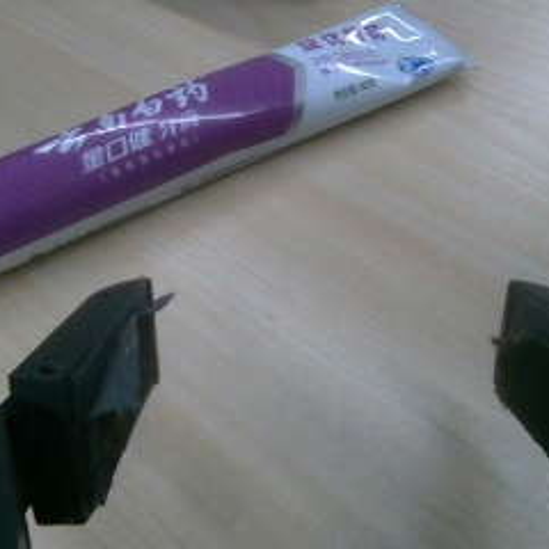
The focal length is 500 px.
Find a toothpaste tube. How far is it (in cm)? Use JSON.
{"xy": [133, 156], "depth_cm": 14.5}
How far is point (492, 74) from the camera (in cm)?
18.7
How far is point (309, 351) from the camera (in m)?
0.135
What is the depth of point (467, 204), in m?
0.156
